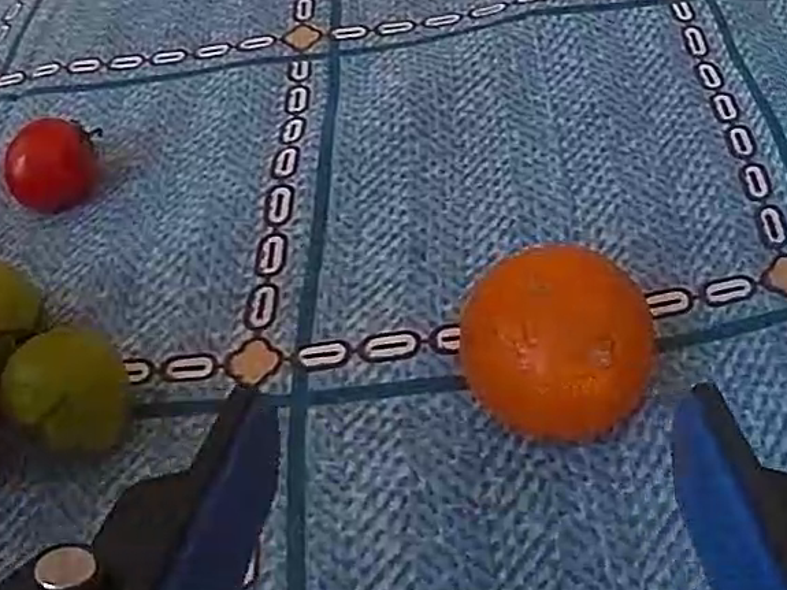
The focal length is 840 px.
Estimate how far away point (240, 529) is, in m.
0.092
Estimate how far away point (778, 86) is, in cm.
24.1
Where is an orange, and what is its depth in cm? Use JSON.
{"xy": [557, 330], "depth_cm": 15.2}
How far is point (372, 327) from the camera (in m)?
0.190
